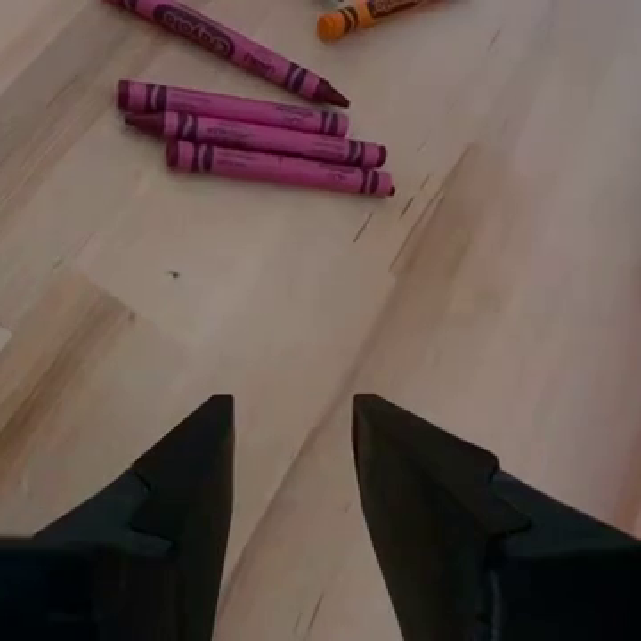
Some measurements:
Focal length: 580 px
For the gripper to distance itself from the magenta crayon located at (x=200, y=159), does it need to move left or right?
right
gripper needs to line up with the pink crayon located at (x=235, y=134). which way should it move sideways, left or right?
left
